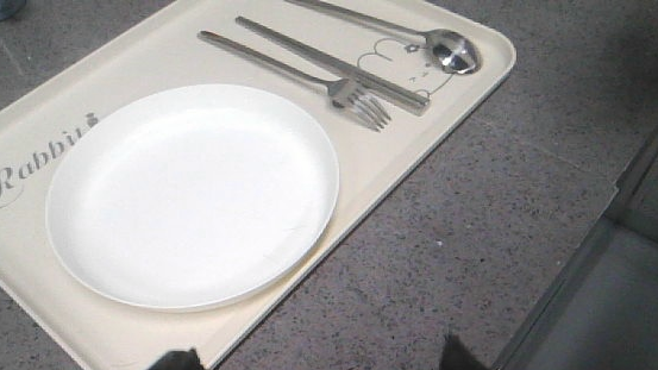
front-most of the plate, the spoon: plate
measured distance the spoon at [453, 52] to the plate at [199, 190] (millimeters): 222
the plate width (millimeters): 182
